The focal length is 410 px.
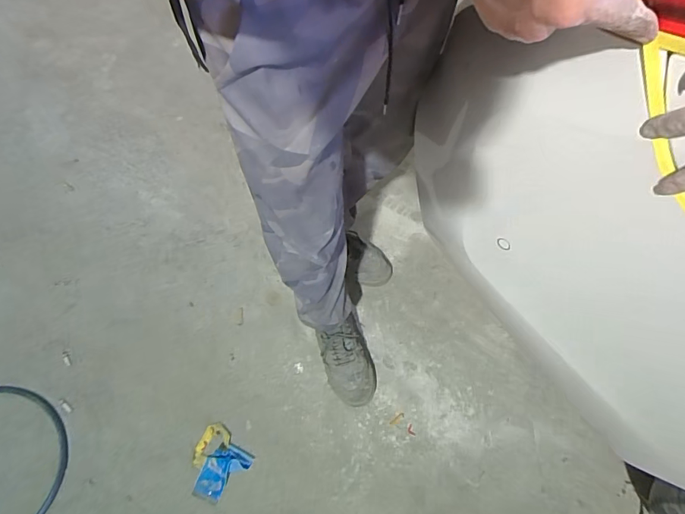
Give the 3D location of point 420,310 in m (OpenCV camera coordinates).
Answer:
(0.199, 0.136, 1.052)

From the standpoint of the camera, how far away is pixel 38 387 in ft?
2.937

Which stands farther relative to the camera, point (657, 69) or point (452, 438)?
point (452, 438)

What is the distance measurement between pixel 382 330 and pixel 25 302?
848 mm

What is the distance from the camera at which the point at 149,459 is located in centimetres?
87.2

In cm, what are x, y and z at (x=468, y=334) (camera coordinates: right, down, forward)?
(31.2, 19.2, 102.4)

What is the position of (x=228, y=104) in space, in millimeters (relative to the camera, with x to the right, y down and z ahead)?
(-129, -172, 467)

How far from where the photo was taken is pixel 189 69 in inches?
52.18

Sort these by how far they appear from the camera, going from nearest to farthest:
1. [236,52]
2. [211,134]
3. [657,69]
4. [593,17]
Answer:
[593,17]
[657,69]
[236,52]
[211,134]

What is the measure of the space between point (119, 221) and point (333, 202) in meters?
0.788

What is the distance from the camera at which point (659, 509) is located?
71.7cm

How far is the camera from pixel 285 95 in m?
0.447

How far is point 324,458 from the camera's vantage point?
896 mm

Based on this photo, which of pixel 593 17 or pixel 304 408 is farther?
pixel 304 408

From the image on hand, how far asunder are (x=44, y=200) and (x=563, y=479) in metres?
1.473

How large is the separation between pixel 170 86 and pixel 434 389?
3.953ft

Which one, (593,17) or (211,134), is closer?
(593,17)

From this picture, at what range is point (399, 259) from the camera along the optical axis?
1098mm

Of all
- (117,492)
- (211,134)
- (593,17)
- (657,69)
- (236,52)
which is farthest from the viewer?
(211,134)

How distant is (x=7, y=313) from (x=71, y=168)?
440 mm

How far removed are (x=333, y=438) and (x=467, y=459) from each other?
0.979 ft

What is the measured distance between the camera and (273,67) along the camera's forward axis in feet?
1.411

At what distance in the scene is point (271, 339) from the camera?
100.5 cm
